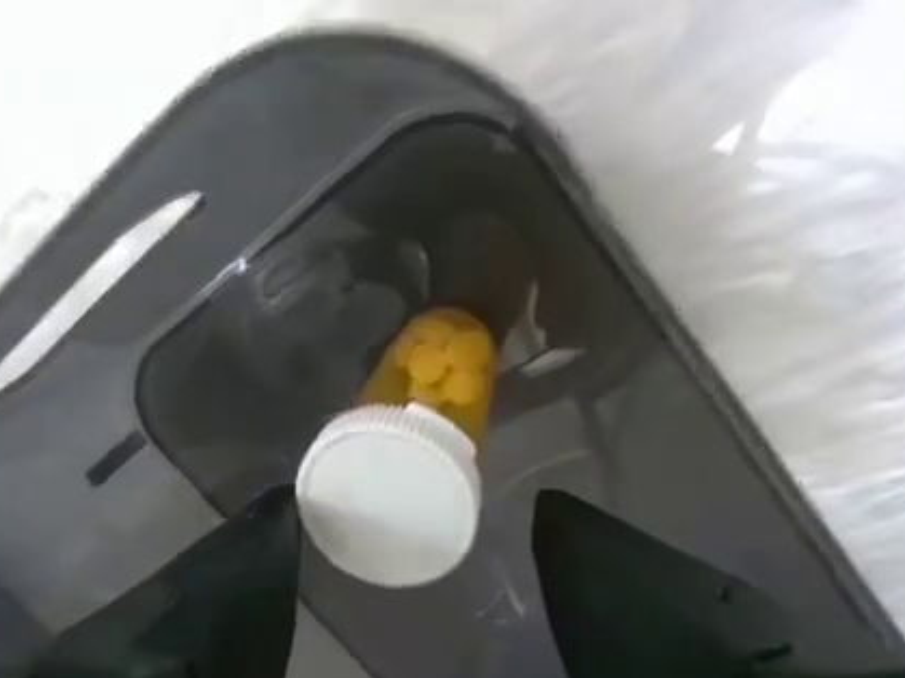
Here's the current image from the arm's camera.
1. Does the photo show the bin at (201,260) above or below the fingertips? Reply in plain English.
In the photo, the bin at (201,260) is above the fingertips.
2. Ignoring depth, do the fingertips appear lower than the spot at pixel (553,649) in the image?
No.
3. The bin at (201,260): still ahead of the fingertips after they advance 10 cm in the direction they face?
no
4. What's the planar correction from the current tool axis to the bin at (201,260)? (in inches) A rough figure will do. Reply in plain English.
The sideways and vertical offset from the gripper's axis to the bin at (201,260) is 2 in to the left and 1 in up.
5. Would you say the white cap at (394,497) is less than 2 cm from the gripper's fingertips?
yes
